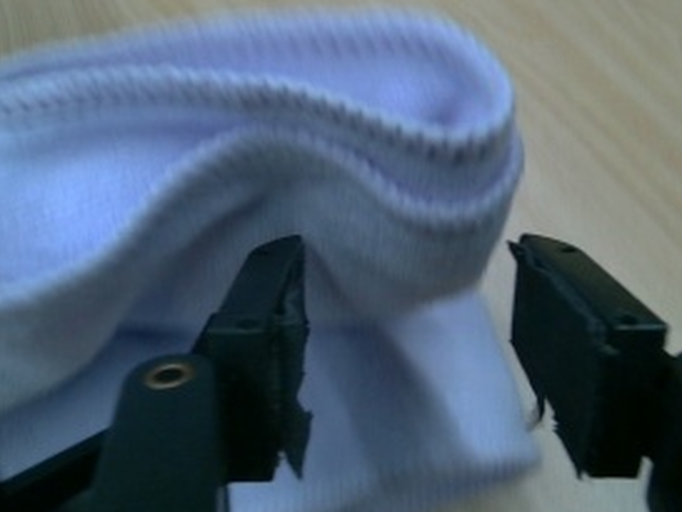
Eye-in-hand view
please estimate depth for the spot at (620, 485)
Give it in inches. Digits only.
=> 6.0
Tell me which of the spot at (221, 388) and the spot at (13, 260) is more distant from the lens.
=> spot at (13, 260)
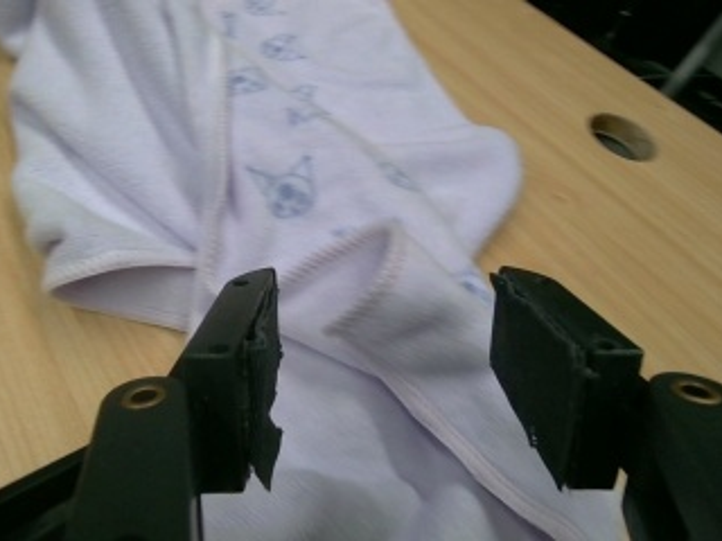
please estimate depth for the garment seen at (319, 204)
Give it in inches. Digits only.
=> 7.6
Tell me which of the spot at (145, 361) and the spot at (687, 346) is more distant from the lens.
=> spot at (687, 346)
